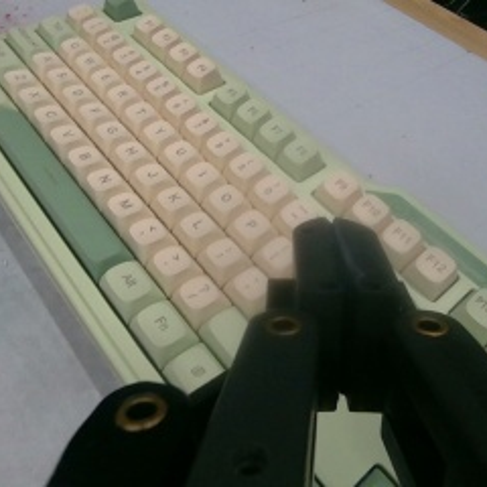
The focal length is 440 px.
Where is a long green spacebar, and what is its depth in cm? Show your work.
Location: (92, 238)
Opposite edges: (39, 201), (70, 178)
Size in the image = sqrt((70 - 39)^2 + (201 - 178)^2) = 39 px
Real size: about 1.7 cm
Distance = focal length * real size / size in the image = 440 * 1.7 / 39 = 19.2 cm
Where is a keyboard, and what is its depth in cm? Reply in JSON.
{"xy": [159, 177], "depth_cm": 20.6}
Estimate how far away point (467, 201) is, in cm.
27.1
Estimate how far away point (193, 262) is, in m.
0.18
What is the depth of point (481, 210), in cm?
26.8
